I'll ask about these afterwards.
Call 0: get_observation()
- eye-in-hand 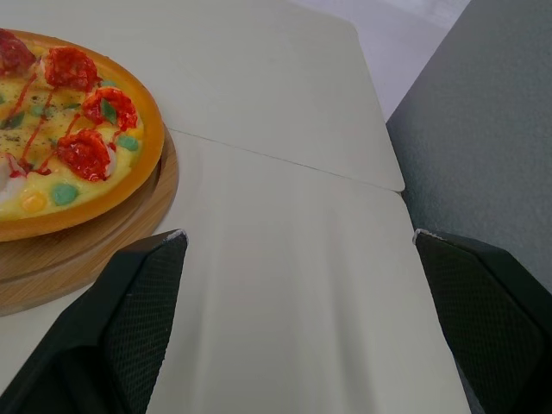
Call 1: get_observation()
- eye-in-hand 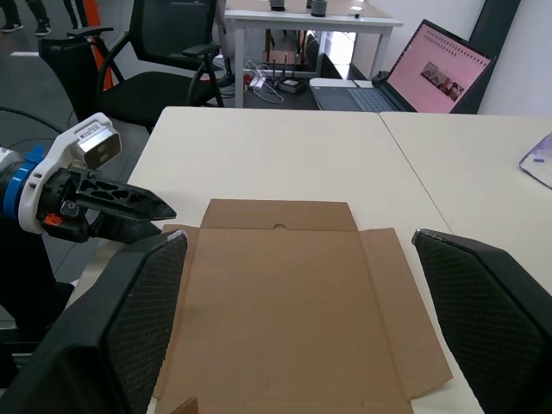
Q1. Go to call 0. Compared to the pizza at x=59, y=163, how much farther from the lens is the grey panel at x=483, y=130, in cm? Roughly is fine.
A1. 11

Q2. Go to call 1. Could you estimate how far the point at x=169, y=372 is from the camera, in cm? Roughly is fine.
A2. 26

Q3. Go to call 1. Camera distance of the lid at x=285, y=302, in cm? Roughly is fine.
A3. 31

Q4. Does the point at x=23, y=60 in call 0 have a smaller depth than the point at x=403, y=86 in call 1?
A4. Yes

